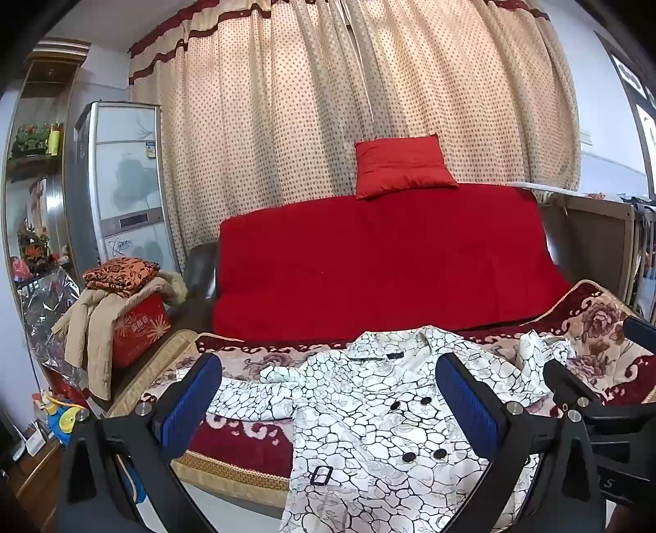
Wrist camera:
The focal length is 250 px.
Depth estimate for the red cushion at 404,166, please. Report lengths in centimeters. 89.3 centimeters
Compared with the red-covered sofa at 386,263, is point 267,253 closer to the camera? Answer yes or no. No
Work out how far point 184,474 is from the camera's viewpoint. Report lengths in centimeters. 38.5 centimeters
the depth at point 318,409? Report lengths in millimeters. 444 millimeters
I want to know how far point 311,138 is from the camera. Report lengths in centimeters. 108.9 centimeters
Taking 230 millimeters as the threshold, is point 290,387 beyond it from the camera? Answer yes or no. Yes
